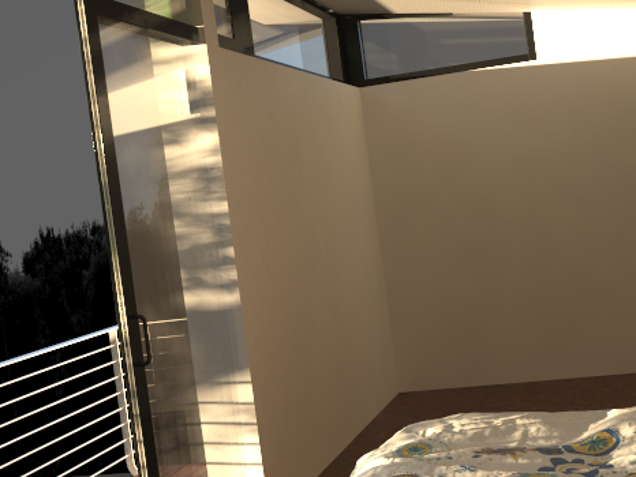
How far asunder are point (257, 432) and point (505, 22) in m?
3.71

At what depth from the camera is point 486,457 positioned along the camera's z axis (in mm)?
3011

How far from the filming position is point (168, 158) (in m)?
4.38

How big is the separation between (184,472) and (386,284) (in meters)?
3.75

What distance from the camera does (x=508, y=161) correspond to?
24.7 ft

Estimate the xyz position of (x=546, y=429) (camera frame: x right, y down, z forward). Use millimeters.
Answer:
(618, 519, 3292)

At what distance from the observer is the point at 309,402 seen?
5.70 m

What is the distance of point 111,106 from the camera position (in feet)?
12.9

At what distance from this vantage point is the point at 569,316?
751cm

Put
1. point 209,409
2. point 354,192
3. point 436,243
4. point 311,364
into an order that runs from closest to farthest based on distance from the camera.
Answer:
point 209,409
point 311,364
point 354,192
point 436,243

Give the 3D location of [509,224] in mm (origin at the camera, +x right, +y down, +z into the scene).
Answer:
(1192, -89, 7562)

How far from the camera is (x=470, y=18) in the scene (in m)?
7.63

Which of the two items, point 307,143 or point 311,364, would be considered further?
point 307,143

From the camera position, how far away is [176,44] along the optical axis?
4.62m

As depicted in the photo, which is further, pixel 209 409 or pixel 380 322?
pixel 380 322

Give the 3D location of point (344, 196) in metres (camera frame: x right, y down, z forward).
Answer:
(0.15, -0.24, 6.95)

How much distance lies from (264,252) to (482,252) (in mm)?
2653

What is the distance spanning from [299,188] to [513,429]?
2.86m

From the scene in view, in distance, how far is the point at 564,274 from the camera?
7.50m

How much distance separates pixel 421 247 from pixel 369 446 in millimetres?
1834

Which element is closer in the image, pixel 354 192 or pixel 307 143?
pixel 307 143

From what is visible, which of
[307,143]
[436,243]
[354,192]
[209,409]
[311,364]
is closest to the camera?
[209,409]

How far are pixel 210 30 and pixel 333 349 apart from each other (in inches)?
79.9
